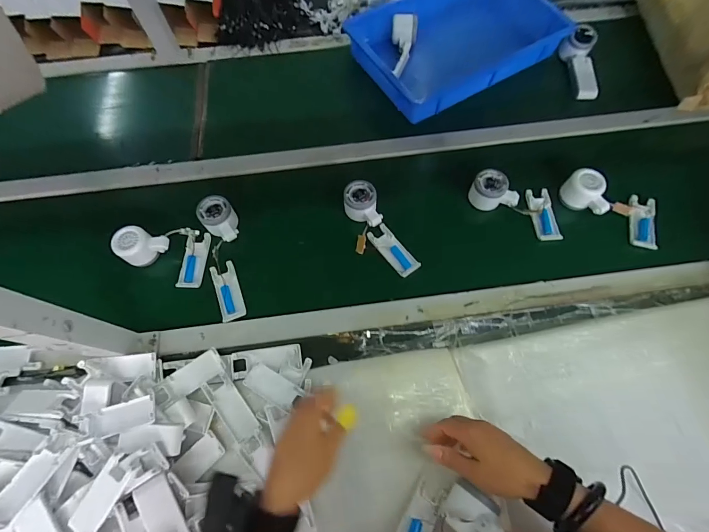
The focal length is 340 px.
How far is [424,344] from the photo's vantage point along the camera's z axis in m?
0.551

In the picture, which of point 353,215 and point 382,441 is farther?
point 353,215

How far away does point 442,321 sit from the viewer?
0.564 m

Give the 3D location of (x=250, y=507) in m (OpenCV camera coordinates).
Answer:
(-0.093, 0.216, 0.308)

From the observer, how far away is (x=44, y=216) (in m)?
0.894

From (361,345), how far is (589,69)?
76.8 cm

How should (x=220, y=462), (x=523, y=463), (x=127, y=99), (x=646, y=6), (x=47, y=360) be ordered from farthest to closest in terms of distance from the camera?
1. (x=127, y=99)
2. (x=646, y=6)
3. (x=47, y=360)
4. (x=220, y=462)
5. (x=523, y=463)

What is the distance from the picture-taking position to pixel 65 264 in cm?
97.2

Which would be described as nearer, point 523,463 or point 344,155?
point 523,463

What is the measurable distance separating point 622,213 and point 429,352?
0.441m

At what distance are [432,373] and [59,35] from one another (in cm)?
112.0

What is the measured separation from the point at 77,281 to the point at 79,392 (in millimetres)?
675

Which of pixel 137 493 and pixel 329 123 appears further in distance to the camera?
pixel 329 123

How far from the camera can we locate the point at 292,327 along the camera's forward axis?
0.592m

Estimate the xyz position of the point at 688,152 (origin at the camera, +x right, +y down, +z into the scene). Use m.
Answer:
(0.598, -0.203, 0.616)

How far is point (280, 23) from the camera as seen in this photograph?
84.8 centimetres

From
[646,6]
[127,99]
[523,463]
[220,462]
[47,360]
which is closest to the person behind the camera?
[523,463]

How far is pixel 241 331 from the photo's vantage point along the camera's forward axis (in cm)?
58.6

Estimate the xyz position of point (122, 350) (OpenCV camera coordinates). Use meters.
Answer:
(-0.354, 0.129, 0.527)

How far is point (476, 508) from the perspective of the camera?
16.39 inches

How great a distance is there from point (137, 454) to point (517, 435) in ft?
1.705

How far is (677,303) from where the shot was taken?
56.7 centimetres

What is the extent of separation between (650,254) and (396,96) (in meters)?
0.564
